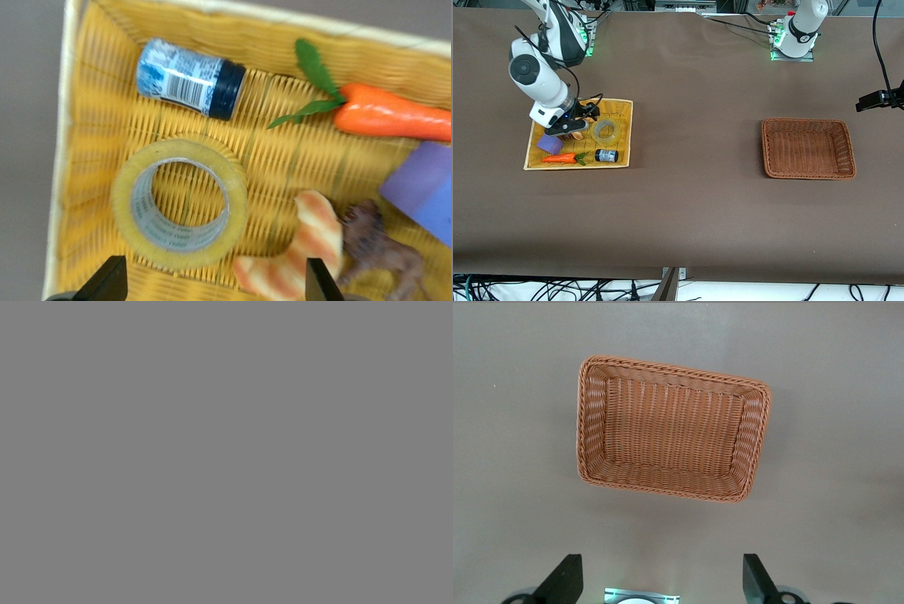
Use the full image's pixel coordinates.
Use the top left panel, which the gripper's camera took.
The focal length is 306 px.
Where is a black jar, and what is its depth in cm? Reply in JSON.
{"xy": [190, 79], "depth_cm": 23.0}
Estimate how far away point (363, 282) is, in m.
0.30
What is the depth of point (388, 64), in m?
0.22
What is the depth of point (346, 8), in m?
0.27
